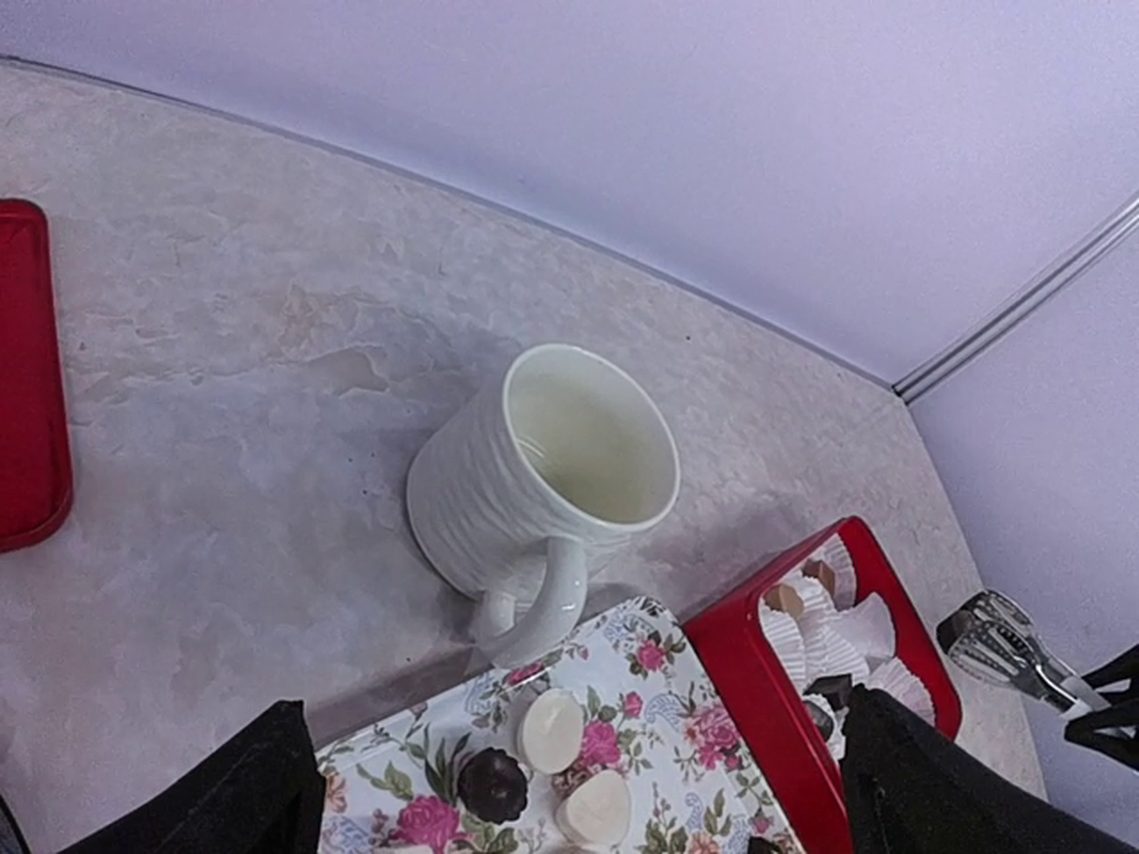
### Would the robot find the white mug narrow enough for its fingers, which open to 20 centimetres?
1. Yes
2. No
1

### If the white mug at pixel [595, 467] had to go to where the floral tray at pixel [659, 725] is, what would the move be in the camera's left/right, up/down and forward/back directions?
1. 3.3 centimetres to the right, 13.0 centimetres down and 1.0 centimetres back
2. 3.3 centimetres to the right, 13.0 centimetres up and 1.0 centimetres back
3. 3.3 centimetres to the left, 13.0 centimetres up and 1.0 centimetres back
4. 3.3 centimetres to the left, 13.0 centimetres down and 1.0 centimetres back
1

### Going from the white mug at pixel [595, 467] to the red box at pixel [760, 698], what are the camera-frame left/right, up/down and forward/back distances?
1. 8.4 centimetres to the left, 11.8 centimetres up and 1.2 centimetres back
2. 8.4 centimetres to the right, 11.8 centimetres down and 1.2 centimetres back
3. 8.4 centimetres to the right, 11.8 centimetres up and 1.2 centimetres back
4. 8.4 centimetres to the left, 11.8 centimetres down and 1.2 centimetres back
2

